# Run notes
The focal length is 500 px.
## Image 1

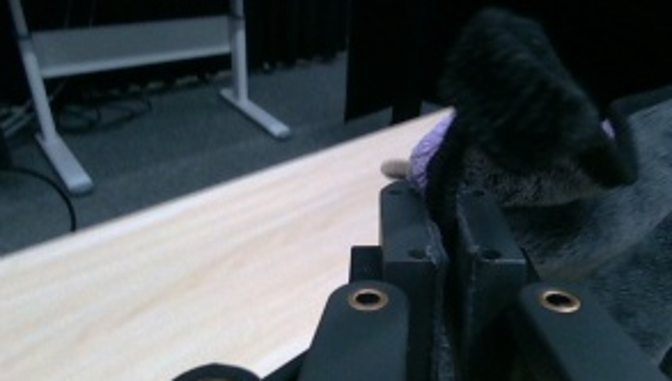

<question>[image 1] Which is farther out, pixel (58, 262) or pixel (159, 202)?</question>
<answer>Of pixel (58, 262) and pixel (159, 202), the camera is farther from pixel (159, 202).</answer>
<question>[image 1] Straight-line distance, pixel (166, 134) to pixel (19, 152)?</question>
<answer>Measured in 3D, the distance from pixel (166, 134) to pixel (19, 152) is 49cm.</answer>
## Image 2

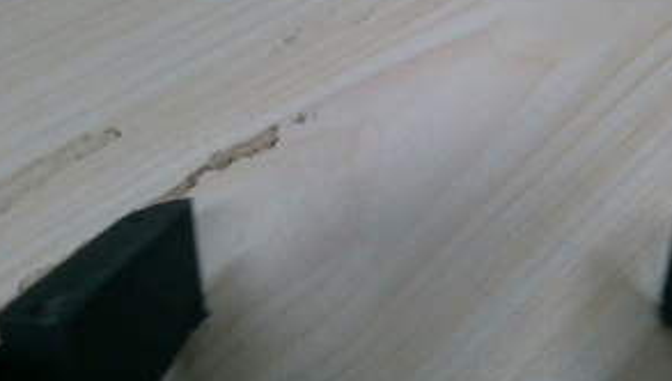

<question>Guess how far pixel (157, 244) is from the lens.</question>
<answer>The camera is separated from pixel (157, 244) by 8cm.</answer>
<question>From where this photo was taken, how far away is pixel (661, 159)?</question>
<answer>In this image, the depth of pixel (661, 159) is roughly 11cm.</answer>
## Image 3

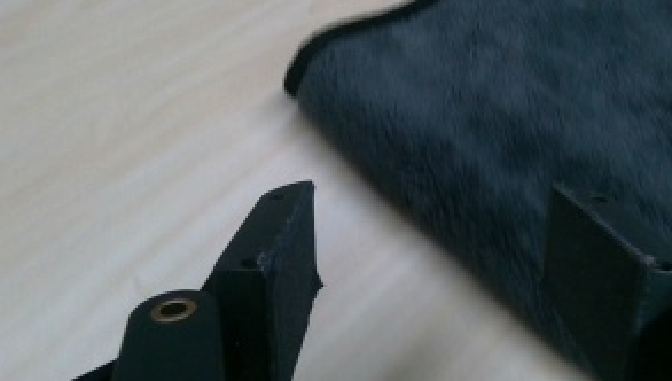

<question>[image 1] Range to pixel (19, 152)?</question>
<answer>The distance from the camera to pixel (19, 152) comes out to 188cm.</answer>
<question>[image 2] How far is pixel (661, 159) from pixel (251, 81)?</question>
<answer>In the real scene, pixel (661, 159) and pixel (251, 81) are separated by 10cm, point to point.</answer>
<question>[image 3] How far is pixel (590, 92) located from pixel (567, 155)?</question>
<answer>A string stretched from pixel (590, 92) to pixel (567, 155) would measure 4cm.</answer>
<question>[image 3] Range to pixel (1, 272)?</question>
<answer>The camera is separated from pixel (1, 272) by 16cm.</answer>
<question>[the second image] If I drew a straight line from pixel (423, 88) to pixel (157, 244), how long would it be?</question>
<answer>Measured in 3D, the distance from pixel (423, 88) to pixel (157, 244) is 7cm.</answer>
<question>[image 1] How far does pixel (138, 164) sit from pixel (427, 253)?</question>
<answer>The distance from pixel (427, 253) to pixel (138, 164) is 187cm.</answer>
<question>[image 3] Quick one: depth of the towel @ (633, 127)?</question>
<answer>The towel @ (633, 127) lies at roughly 18cm from the camera.</answer>
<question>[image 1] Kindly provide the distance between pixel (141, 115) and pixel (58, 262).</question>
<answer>Going straight from pixel (141, 115) to pixel (58, 262) covers 185cm.</answer>
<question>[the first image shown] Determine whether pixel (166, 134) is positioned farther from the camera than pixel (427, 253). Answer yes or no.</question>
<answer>Yes.</answer>
